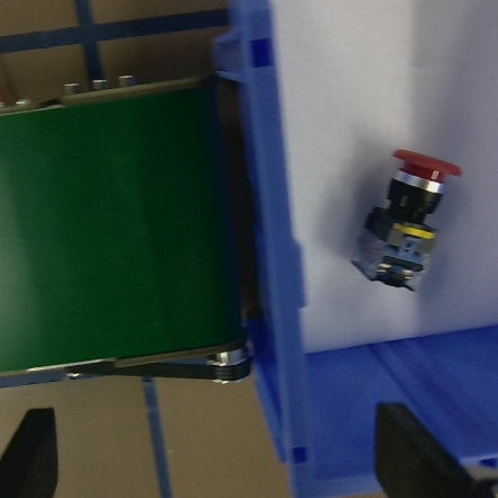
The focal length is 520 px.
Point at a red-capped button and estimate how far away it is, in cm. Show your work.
Pixel: (430, 168)
Endpoints: (394, 156), (451, 175)
Size in pixels = sqrt((451 - 394)^2 + (175 - 156)^2) = 60 px
Physical size ≈ 3.3 cm
Distance = focal length * physical size / size in pixels = 520 * 3.3 / 60 = 28.6 cm
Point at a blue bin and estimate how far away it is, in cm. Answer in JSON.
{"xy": [465, 380], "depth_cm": 32.0}
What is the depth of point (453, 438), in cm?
28.0
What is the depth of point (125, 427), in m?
0.415
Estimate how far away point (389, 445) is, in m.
0.136
